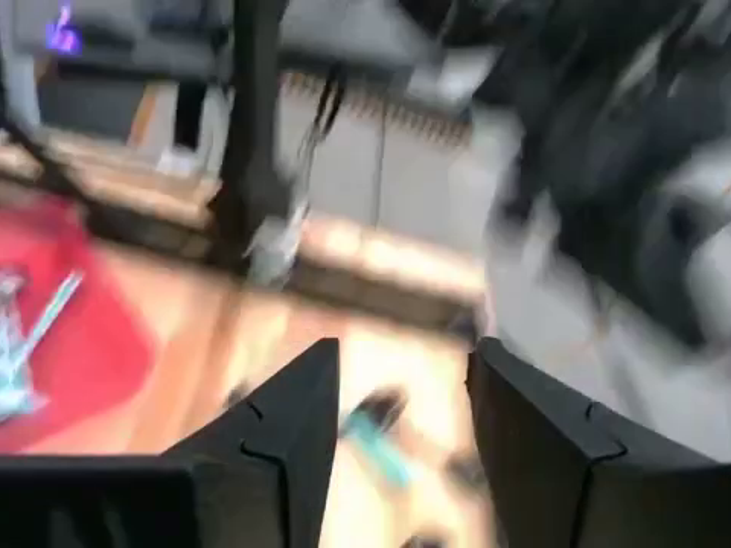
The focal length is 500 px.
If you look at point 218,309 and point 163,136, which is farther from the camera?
point 163,136

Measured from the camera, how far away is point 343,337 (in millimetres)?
661

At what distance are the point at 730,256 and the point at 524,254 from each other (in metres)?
1.686

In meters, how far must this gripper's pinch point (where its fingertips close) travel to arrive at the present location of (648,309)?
0.187

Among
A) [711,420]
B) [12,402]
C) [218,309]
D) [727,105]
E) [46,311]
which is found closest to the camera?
[727,105]

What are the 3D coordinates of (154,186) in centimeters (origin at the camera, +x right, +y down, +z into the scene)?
(-30.8, -12.8, 71.2)

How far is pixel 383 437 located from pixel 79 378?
0.336 m

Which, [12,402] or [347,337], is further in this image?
[347,337]

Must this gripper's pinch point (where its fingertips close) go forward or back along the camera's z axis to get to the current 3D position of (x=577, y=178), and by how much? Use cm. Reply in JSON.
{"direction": "forward", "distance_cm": 15.9}

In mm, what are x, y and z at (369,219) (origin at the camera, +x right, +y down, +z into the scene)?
(16, -239, 2195)

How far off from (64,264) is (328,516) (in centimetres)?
41.9

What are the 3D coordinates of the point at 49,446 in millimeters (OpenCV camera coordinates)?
(-294, 161, 450)

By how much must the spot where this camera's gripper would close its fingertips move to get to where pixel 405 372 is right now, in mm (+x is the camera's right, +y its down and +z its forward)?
(45, 112, 550)

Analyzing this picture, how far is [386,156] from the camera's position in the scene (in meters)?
2.619

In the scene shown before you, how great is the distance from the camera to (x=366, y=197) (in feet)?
7.539

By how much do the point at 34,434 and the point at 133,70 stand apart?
0.606m

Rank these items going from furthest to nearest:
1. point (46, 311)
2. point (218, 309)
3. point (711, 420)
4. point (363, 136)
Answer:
point (363, 136)
point (711, 420)
point (218, 309)
point (46, 311)

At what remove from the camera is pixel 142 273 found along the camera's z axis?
61.6 cm

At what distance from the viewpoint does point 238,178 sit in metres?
0.566

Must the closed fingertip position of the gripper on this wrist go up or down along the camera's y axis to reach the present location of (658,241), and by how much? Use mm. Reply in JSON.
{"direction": "up", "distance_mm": 36}

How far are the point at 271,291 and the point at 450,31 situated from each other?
0.436m

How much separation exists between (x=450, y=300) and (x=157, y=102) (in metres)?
2.002

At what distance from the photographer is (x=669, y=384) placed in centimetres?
215.1

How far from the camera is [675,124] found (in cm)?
25.9

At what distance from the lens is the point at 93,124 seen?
190.7 centimetres

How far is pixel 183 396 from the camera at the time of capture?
1.734 feet
